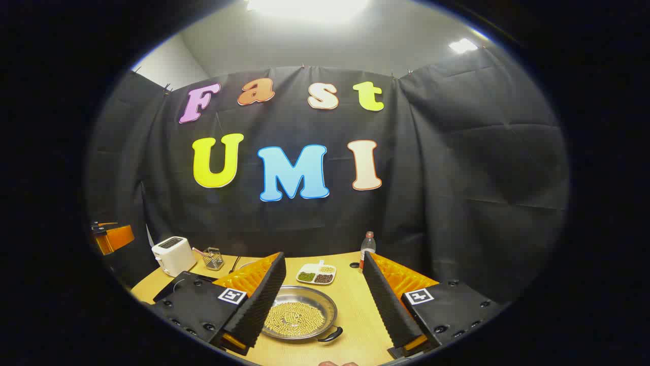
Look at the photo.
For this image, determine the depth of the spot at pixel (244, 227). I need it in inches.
30.2 in.

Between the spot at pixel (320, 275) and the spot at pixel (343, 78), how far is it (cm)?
Around 130.4 cm.

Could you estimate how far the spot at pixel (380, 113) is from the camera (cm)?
91.5 cm, roughly.

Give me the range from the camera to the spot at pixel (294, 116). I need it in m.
Approximately 0.814 m.

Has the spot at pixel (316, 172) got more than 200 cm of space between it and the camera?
no

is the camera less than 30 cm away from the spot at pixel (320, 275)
no

